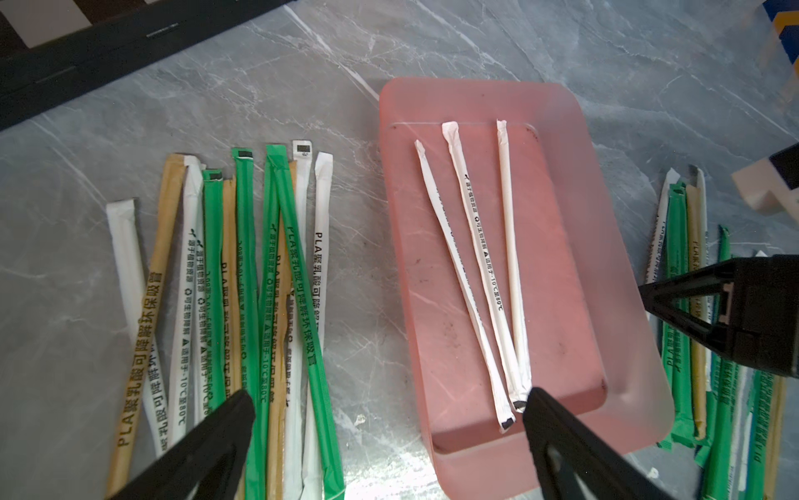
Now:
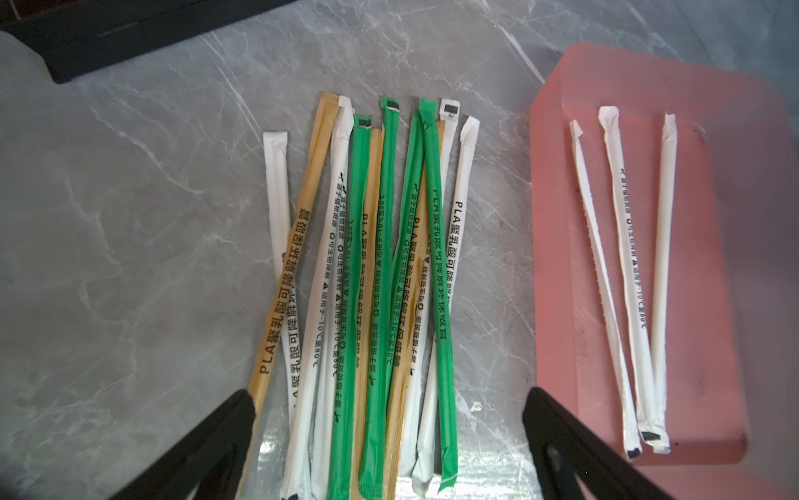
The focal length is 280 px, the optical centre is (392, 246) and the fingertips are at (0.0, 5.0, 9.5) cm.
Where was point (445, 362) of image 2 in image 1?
[318, 386]
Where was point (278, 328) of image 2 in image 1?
[136, 396]
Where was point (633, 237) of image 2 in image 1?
[482, 232]
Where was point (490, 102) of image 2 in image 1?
[341, 135]
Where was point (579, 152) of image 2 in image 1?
[426, 166]
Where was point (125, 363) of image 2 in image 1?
out of view
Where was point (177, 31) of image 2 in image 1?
[4, 118]
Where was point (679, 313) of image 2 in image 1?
[533, 288]
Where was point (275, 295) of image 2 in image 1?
[131, 363]
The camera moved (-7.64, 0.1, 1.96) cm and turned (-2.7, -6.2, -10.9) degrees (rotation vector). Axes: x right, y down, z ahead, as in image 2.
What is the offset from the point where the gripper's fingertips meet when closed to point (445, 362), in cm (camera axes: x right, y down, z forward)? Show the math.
Same point in image 1: (318, 386)
Lens distortion: small
With the camera's turn undone = (318, 386) rotated by (2.7, 6.2, 10.9) degrees = (328, 354)
Parallax in x = 328 - 445 = -117 px
Pixels from centre = 328 - 392 = -64 px
Depth = (focal length * move right - pixels from centre * move ahead) / parallax = (280 * (-7.64) - (-64) * 1.96) / (-117) = (-2139.2 - (-125.44)) / (-117) = -2013.76 / (-117) = 17.2 cm
Right of the camera ~ 3.3 cm
Down from the camera ~ 6.7 cm
From the fingertips = (right, down, depth) - fingertips = (3.3, 6.7, 17.2) - (0.0, 5.0, 9.5) = (3.3, 1.7, 7.7) cm
If I closed now, would that point be between the fingertips? no
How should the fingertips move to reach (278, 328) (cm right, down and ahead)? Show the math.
Same point in image 1: (136, 396)
Lens distortion: small
With the camera's turn undone = (136, 396) rotated by (2.7, 6.2, 10.9) degrees = (171, 325)
Parallax in x = 171 - 278 = -107 px
Pixels from centre = 171 - 392 = -221 px
Depth = (focal length * move right - pixels from centre * move ahead) / parallax = (280 * (-7.64) - (-221) * 1.96) / (-107) = (-2139.2 - (-433.16)) / (-107) = -1706.04 / (-107) = 15.9 cm
Right of the camera ~ -6.5 cm
Down from the camera ~ 4.4 cm
From the fingertips = (right, down, depth) - fingertips = (-6.5, 4.4, 15.9) - (0.0, 5.0, 9.5) = (-6.5, -0.6, 6.4) cm
If I closed now, would that point be between the fingertips? no
